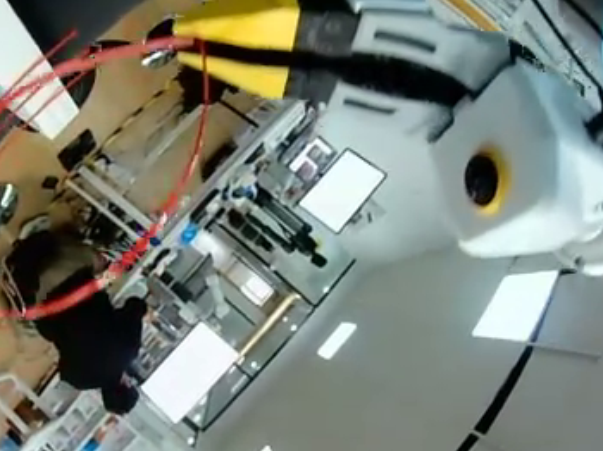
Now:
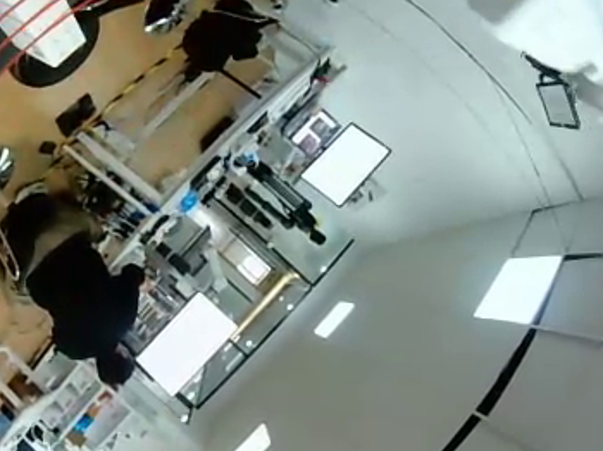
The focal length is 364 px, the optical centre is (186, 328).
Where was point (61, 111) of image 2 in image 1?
[62, 146]
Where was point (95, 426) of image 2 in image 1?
[102, 450]
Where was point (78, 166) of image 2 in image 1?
[80, 199]
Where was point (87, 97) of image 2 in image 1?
[87, 132]
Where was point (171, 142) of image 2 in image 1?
[171, 171]
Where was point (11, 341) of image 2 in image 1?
[17, 369]
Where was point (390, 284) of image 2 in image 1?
[390, 304]
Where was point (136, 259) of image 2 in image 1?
[139, 291]
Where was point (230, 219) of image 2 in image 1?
[232, 243]
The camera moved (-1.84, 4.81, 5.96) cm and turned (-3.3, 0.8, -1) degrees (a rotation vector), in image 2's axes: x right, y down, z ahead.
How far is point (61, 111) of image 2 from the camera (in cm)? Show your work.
In image 1: (62, 146)
Lens distortion: too large to triangulate
Depth by eye ≈ 157.4 cm
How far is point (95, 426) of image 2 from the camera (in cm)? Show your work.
In image 1: (102, 450)
Lens distortion: too large to triangulate
Depth by eye ≈ 472.0 cm
